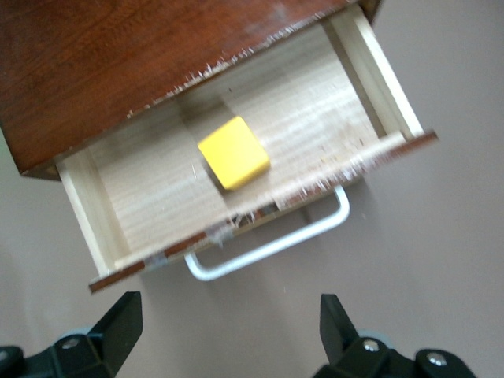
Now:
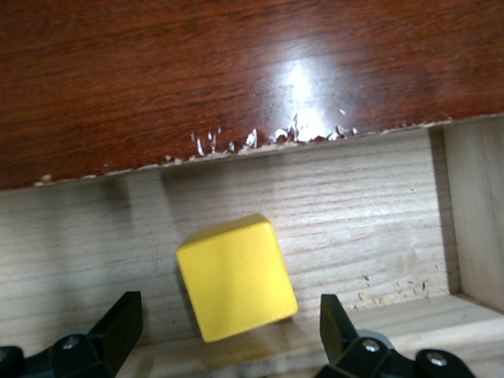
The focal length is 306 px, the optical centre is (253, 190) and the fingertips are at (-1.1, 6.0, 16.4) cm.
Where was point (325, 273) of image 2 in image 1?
[295, 152]
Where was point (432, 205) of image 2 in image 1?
[351, 91]
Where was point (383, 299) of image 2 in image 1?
[338, 158]
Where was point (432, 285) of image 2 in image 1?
[367, 140]
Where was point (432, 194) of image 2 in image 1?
[348, 84]
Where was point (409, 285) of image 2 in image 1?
[352, 145]
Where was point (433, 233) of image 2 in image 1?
[357, 108]
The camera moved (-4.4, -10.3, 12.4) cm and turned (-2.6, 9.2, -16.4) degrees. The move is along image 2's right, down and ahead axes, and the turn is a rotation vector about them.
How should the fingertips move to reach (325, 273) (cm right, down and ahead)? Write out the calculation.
In image 1: (295, 152)
Lens distortion: small
Corrected for the turn = (295, 152) rotated by (2.6, -9.2, 16.4) degrees = (257, 145)
Parallax in y = 145 − 273 = -128 px
Pixels from centre = 145 − 190 = -45 px
Depth = (focal length × move down − pixels from centre × move ahead) ÷ parallax = (306 × (-10.3) − (-45) × 12.4) ÷ (-128) = (-3151.8 − (-558)) ÷ (-128) = -2593.8 ÷ (-128) = 20.3 cm
Right of the camera = (x − centre x) × depth ÷ focal length = (325 − 253) × 20.3 ÷ 306 = 4.8 cm
Down from the camera = (y − centre y) × depth ÷ focal length = (273 − 190) × 20.3 ÷ 306 = 5.5 cm
Offset = (right, down, depth) − fingertips = (4.8, 5.5, 20.3) − (-1.1, 6.0, 16.4) = (5.9, -0.5, 3.9) cm
Between the fingers? no
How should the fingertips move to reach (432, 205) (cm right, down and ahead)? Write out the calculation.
In image 1: (351, 91)
Lens distortion: small
Corrected for the turn = (351, 91) rotated by (2.6, -9.2, 16.4) degrees = (325, 104)
Parallax in x = 325 − 432 = -107 px
Pixels from centre = 325 − 253 = 72 px
Depth = (focal length × move right − pixels from centre × move ahead) ÷ parallax = (306 × (-4.4) − 72 × 12.4) ÷ (-107) = (-1346.4 − 892.8) ÷ (-107) = -2239.2 ÷ (-107) = 20.9 cm
Right of the camera = (x − centre x) × depth ÷ focal length = (432 − 253) × 20.9 ÷ 306 = 12.2 cm
Down from the camera = (y − centre y) × depth ÷ focal length = (205 − 190) × 20.9 ÷ 306 = 1.0 cm
Offset = (right, down, depth) − fingertips = (12.2, 1.0, 20.9) − (-1.1, 6.0, 16.4) = (13.3, -5.0, 4.5) cm
Between the fingers? no
